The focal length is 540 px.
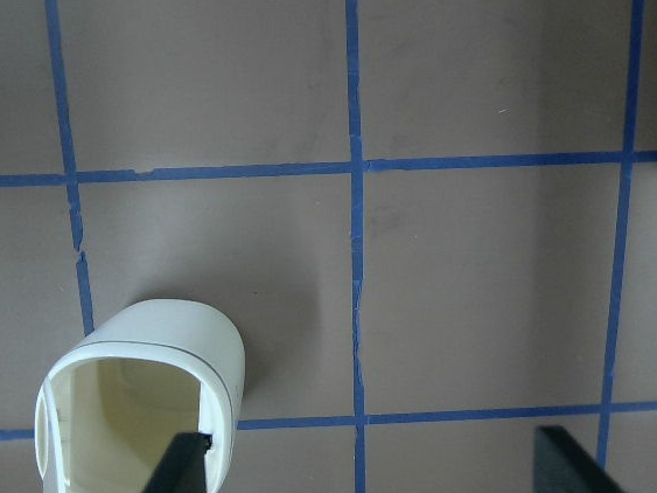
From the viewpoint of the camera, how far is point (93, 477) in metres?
0.407

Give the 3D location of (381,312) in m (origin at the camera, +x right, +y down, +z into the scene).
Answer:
(0.048, 0.060, 0.491)

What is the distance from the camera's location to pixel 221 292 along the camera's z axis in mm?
484

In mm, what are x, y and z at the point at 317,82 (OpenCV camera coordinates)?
(-9, -136, 445)

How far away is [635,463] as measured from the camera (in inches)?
20.94

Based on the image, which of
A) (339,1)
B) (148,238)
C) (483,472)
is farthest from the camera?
(483,472)

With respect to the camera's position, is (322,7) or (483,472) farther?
(483,472)

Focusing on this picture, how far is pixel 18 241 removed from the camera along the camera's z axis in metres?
0.468

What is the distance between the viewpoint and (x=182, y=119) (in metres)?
0.449

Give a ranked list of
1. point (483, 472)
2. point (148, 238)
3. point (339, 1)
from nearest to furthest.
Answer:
point (339, 1)
point (148, 238)
point (483, 472)

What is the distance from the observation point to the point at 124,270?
18.80 inches

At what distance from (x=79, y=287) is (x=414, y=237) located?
0.986 ft

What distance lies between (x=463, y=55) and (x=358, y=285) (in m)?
0.215

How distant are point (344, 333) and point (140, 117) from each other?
0.258m

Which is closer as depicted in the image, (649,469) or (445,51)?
(445,51)

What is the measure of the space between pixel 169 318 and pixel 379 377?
0.664 feet

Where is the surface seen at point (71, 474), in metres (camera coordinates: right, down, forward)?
(-0.184, 0.164, 0.388)

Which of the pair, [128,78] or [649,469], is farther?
[649,469]

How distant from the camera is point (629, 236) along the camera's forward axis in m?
0.481

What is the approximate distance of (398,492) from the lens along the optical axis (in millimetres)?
532

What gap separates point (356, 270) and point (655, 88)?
11.69 inches

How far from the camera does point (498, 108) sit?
0.453m

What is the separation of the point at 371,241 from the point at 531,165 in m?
0.152
